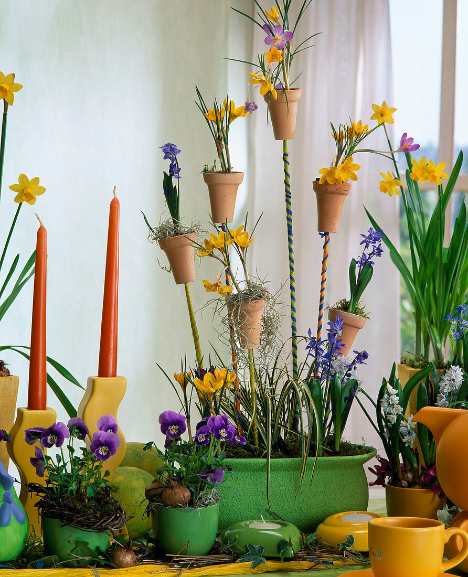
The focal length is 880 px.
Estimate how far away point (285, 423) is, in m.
1.198
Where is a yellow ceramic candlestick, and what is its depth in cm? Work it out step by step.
Position in the image: (27, 454)
Edges: (29, 409), (35, 534)
Span in the image = sqrt((35 - 29)^2 + (534 - 409)^2) = 125 px
Real span: about 14.8 cm
Distance = focal length * real span / span in the image = 880 * 14.8 / 125 = 104.2 cm
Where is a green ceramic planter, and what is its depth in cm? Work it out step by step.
Position in the image: (284, 488)
Edges: (222, 495), (366, 483)
Span in the image = sqrt((366 - 222)^2 + (495 - 483)^2) = 144 px
Real span: about 18.0 cm
Distance = focal length * real span / span in the image = 880 * 18.0 / 144 = 110.0 cm
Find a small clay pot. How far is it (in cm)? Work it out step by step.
Position in the image: (180, 257)
Edges: (175, 236), (186, 282)
Span in the image = sqrt((186 - 175)^2 + (282 - 236)^2) = 47 px
Real span: about 6.1 cm
Distance = focal length * real span / span in the image = 880 * 6.1 / 47 = 114.2 cm
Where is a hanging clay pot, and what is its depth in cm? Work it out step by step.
Position in the image: (223, 194)
Edges: (221, 222), (223, 172)
Span in the image = sqrt((223 - 221)^2 + (222 - 172)^2) = 50 px
Real span: about 6.5 cm
Distance = focal length * real span / span in the image = 880 * 6.5 / 50 = 114.4 cm
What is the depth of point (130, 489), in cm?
107.5
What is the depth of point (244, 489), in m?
1.090
